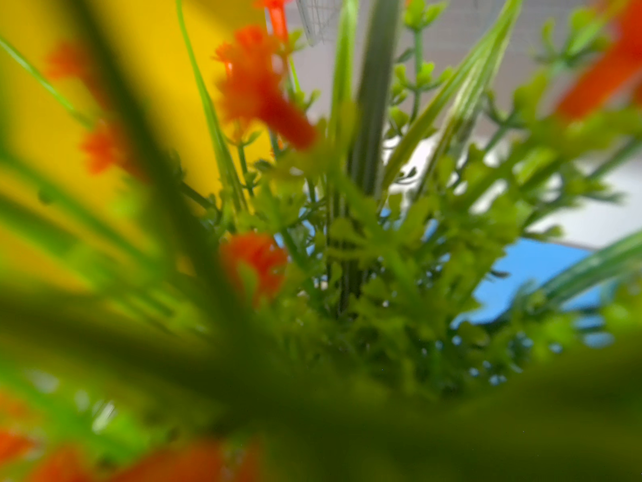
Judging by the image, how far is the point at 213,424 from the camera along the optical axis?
0.229 feet

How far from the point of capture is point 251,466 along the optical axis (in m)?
0.06

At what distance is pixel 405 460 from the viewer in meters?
0.06

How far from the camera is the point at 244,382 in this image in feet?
0.24

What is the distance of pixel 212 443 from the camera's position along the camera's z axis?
0.07 metres

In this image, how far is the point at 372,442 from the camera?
0.201ft

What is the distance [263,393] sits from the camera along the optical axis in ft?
0.24
